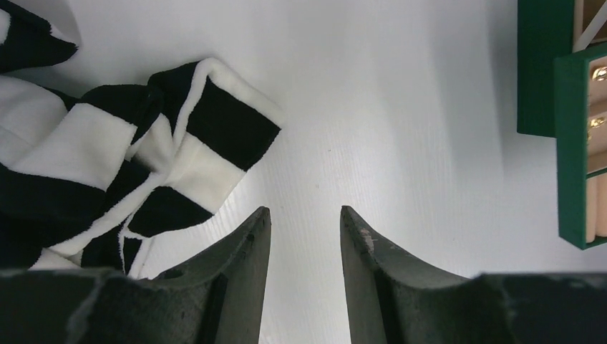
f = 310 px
For the fingers to line up with the cloth located at (127, 158), the hand should shift 13.8 centimeters to the left.
Along where the gripper points, the separation between its tips and the cloth located at (127, 158) is 8.1 centimeters.
